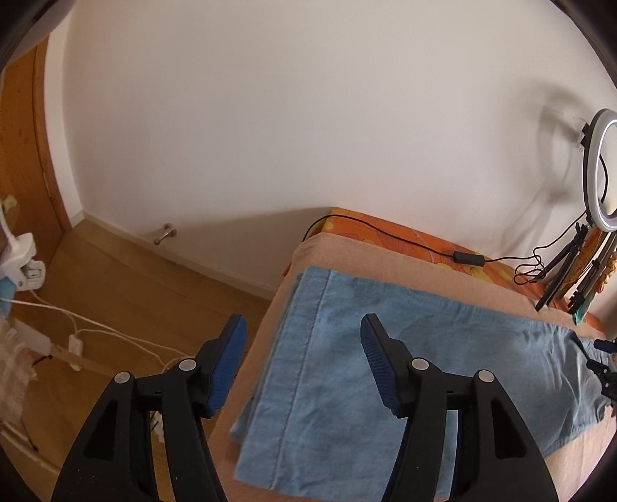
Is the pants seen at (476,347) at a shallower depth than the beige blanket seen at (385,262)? Yes.
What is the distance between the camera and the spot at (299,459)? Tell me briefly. 13.1 cm.
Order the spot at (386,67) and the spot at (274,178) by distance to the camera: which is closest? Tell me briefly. Looks like the spot at (386,67).
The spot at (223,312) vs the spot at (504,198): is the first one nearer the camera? No.
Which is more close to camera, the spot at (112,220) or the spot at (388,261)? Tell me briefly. The spot at (388,261), I think.
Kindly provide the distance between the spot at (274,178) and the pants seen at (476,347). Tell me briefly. Best guess: 46.3 cm.
